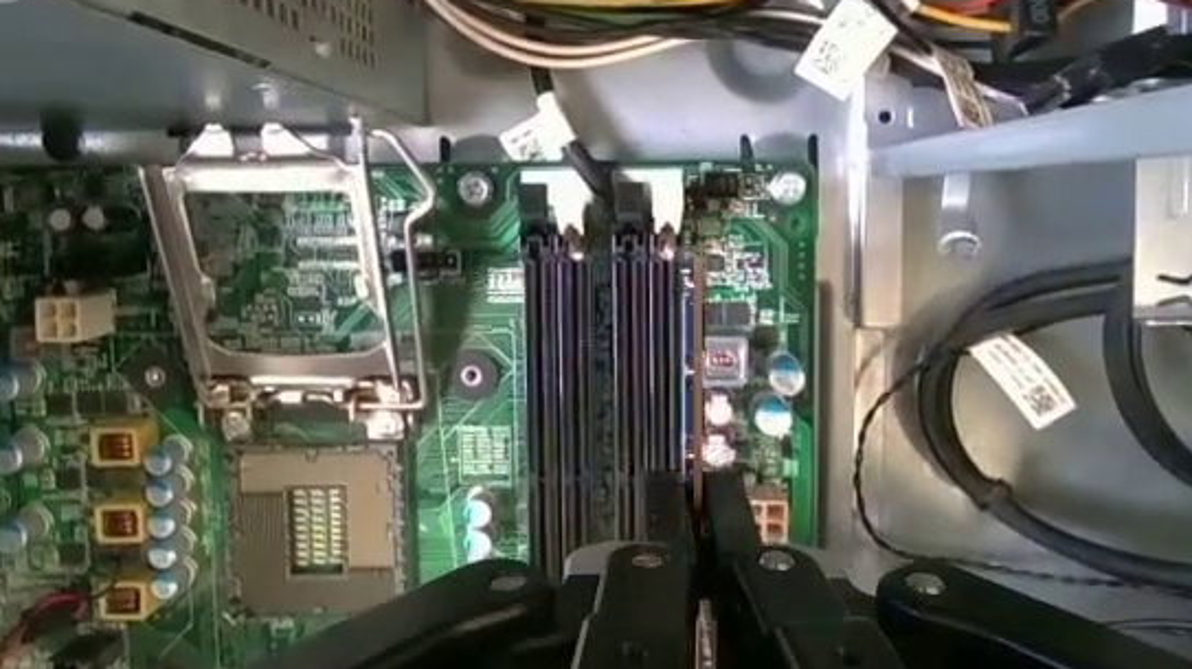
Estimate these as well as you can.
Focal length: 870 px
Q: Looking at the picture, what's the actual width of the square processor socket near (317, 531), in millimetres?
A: 40 millimetres.
